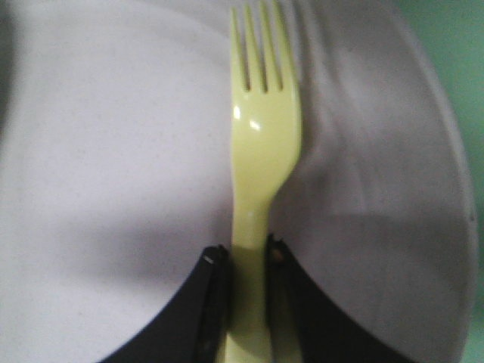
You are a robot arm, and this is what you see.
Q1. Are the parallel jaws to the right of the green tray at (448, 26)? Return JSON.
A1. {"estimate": false}

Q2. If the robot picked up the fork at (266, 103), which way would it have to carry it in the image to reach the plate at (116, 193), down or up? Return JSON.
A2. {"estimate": "down"}

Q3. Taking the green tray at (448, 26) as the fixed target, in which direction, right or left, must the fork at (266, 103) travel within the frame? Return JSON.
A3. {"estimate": "right"}

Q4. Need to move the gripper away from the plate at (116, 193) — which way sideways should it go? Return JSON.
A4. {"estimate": "right"}

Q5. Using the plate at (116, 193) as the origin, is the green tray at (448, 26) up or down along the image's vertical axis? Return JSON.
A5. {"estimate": "up"}

